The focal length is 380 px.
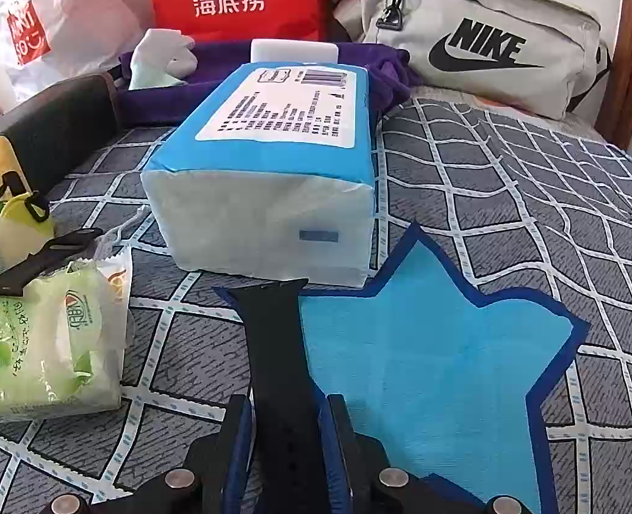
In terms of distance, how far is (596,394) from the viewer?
4.59 inches

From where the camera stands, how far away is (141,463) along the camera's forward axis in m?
0.10

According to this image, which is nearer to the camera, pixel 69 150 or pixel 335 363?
pixel 335 363

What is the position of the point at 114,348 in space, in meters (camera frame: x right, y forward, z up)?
(-0.072, 0.119, -0.031)

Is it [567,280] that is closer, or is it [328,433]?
[328,433]

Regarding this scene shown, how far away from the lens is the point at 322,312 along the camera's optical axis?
14.8 cm

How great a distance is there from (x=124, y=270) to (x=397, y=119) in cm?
25.3

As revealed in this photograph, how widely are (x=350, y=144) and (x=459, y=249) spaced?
0.272 feet

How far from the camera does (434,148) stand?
27.2 cm

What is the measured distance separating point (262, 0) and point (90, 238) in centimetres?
38.5

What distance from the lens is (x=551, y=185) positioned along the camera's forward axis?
0.823 feet

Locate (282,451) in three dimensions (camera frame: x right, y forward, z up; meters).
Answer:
(-0.009, 0.100, -0.057)

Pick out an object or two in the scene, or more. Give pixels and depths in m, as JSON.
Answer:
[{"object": "black watch strap", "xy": [279, 347], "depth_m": 0.134}]

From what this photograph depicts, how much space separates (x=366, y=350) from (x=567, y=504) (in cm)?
9.9

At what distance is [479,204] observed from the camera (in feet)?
0.70

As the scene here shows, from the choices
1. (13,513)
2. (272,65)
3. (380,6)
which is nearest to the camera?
(13,513)

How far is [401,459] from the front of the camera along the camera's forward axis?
10.3cm

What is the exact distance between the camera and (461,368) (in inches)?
5.03
